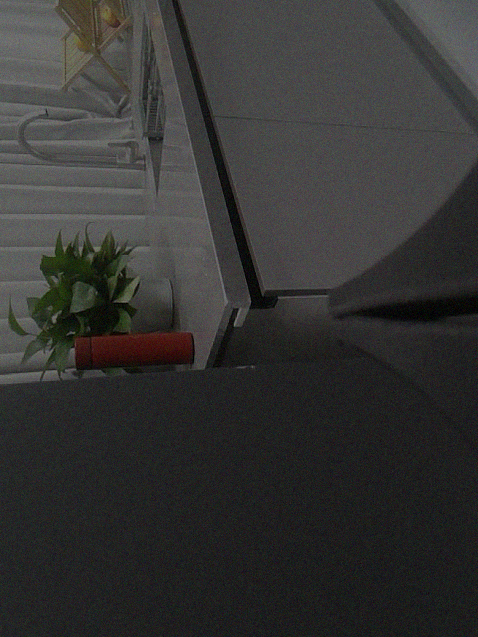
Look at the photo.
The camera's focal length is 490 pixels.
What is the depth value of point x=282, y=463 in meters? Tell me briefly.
Somewhere near 0.514 meters.

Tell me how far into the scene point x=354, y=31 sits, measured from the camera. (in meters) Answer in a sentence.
It's roughly 1.441 meters from the lens.

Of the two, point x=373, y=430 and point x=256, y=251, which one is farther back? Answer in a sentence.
Point x=256, y=251 lies farther out.

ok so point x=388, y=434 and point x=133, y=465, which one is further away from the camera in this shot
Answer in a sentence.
The more distant is point x=388, y=434.

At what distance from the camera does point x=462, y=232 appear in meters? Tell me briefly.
Roughly 0.064 meters.

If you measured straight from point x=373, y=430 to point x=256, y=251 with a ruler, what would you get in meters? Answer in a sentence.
I'd say 0.387 meters.

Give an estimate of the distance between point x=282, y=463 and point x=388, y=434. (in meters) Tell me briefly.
Close to 0.137 meters.

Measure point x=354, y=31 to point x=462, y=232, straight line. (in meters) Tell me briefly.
Just about 1.636 meters.

